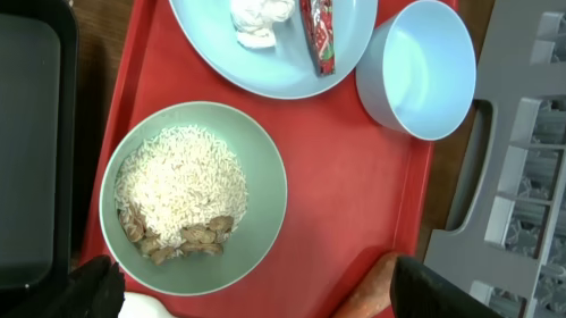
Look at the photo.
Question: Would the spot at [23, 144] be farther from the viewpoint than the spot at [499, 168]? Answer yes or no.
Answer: no

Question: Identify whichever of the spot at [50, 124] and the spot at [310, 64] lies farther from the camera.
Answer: the spot at [310, 64]

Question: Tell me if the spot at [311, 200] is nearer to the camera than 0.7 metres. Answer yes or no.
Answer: yes

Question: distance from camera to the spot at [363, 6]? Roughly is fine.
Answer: ~0.31 metres

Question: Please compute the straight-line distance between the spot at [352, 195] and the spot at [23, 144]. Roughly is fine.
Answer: ~0.26 metres

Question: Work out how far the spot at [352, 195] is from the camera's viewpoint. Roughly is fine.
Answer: ~0.35 metres

